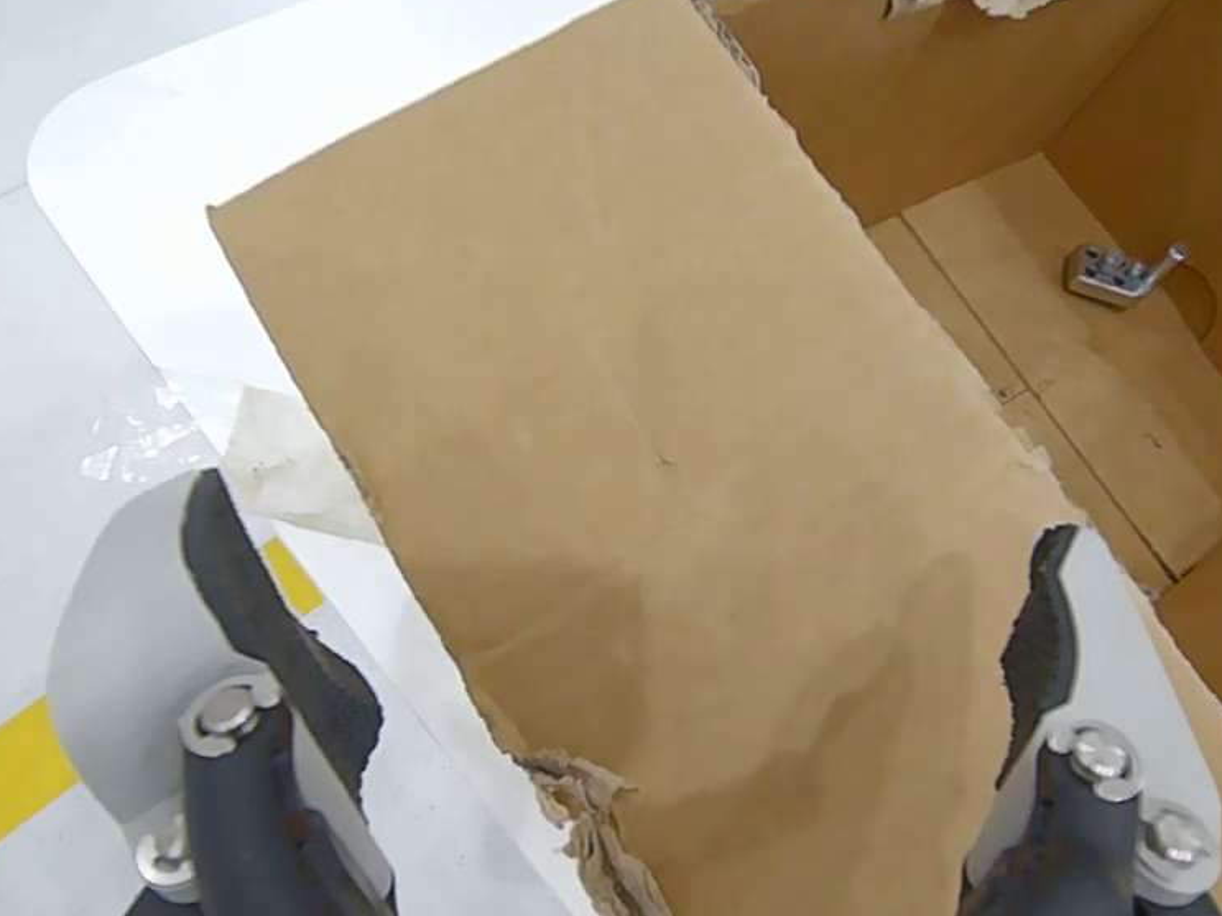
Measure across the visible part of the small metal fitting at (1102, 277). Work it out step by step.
Physical size ≈ 5.4 cm
Opposite edges: (1063, 277), (1168, 277)
Size in the image = 1168 - 1063 = 105 px
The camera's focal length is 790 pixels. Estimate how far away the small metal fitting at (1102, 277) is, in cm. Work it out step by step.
Depth = focal length · physical size / size in the image = 790 · 5.4 / 105 = 40.6 cm
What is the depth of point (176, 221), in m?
0.310
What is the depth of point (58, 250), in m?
0.963
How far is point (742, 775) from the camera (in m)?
0.140
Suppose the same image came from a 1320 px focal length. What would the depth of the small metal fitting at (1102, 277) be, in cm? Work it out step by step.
Depth = focal length · physical size / size in the image = 1320 · 5.4 / 105 = 67.9 cm
